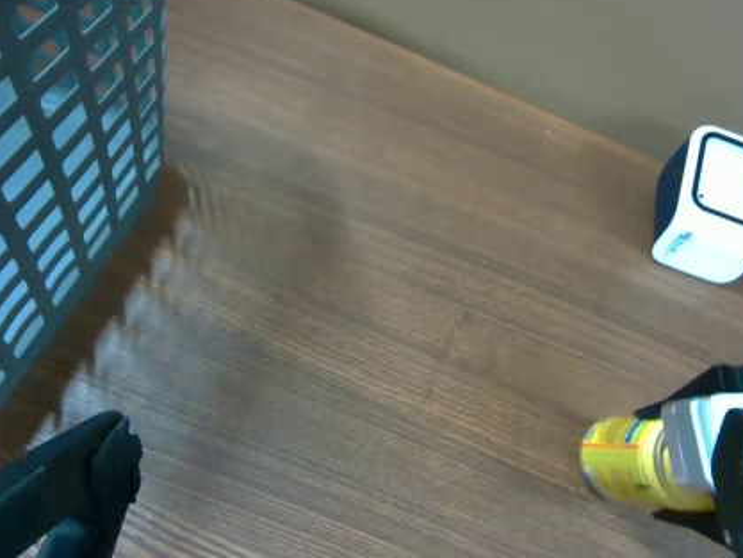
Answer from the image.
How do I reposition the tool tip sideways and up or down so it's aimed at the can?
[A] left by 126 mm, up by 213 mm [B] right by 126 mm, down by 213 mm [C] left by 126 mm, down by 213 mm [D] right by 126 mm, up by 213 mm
[B]
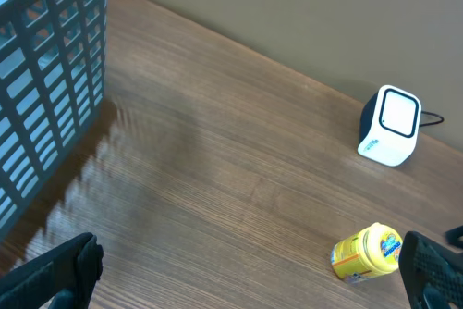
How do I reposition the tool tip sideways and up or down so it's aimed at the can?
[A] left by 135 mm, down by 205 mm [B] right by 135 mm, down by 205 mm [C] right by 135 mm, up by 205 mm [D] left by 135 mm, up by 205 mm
[B]
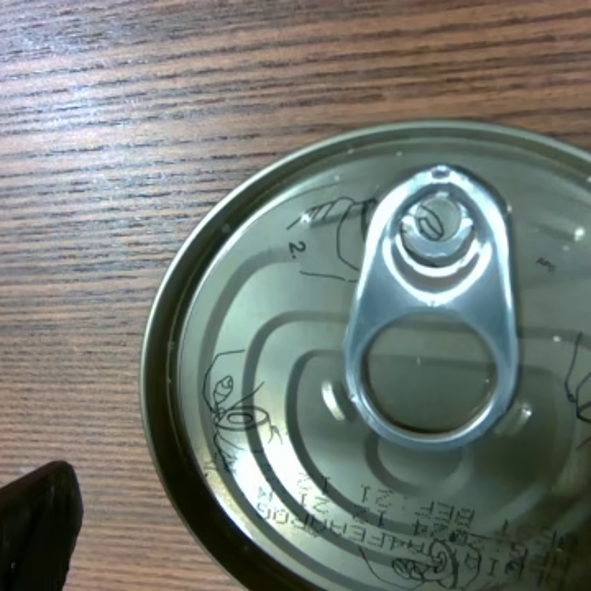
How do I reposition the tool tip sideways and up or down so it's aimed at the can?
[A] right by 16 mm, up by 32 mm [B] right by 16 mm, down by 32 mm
[A]
